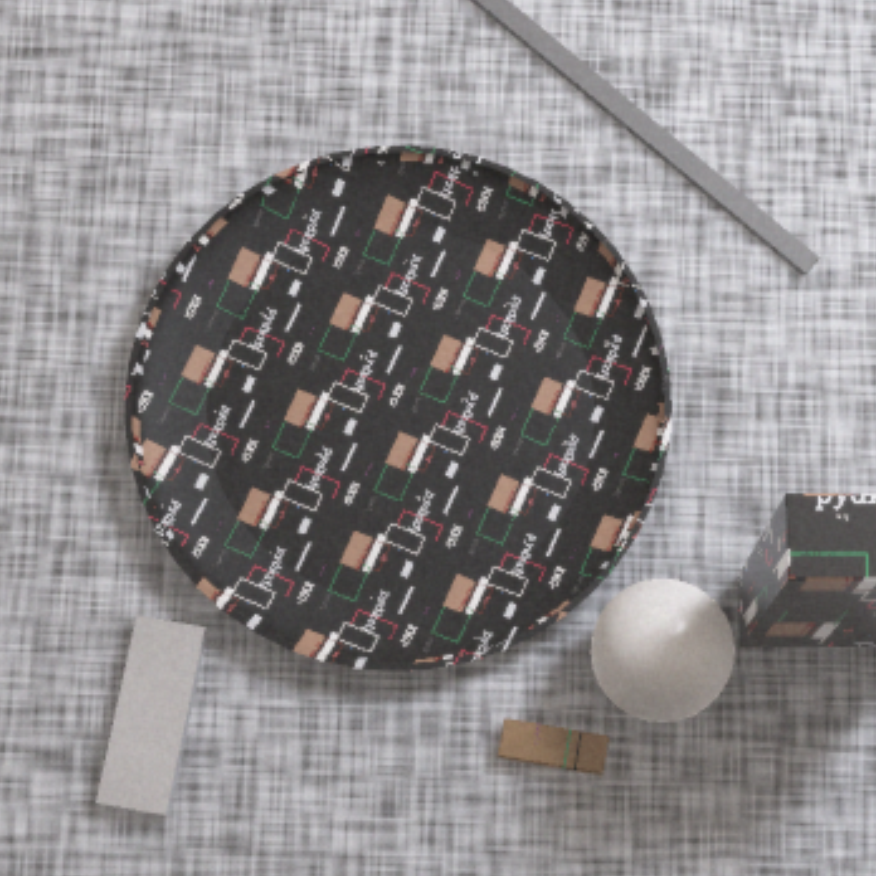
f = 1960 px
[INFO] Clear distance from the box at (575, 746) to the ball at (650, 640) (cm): 1.7 cm
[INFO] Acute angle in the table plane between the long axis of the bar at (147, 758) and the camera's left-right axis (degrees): 79°
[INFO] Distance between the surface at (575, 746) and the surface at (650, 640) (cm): 7.6 cm
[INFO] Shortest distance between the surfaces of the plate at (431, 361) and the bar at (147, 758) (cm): 1.3 cm
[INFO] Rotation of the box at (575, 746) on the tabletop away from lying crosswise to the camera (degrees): 11°
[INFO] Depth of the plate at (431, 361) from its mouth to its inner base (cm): 1.7 cm
